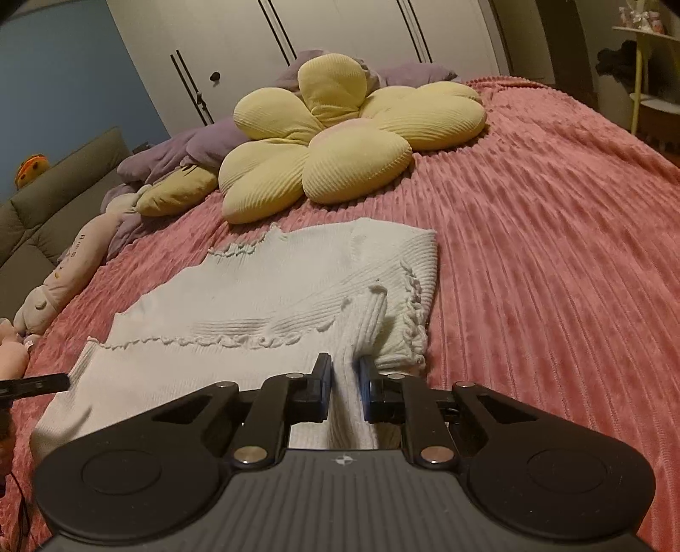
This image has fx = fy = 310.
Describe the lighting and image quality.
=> dim indoor light, slightly soft image
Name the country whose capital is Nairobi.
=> Kenya
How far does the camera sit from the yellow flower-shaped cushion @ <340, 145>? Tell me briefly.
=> 38.4 cm from the camera.
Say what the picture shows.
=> A black gripper holds up part of a white knitted fabric item on a bed with a pink ribbed cover, with cushions and plush toys behind it.
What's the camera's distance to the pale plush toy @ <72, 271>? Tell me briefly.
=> Estimated at 67.6 cm.
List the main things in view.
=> bed, flower cushion, white knitted fabric, plush toys, wardrobe, gripper
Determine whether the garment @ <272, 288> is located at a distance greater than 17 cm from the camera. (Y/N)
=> Y
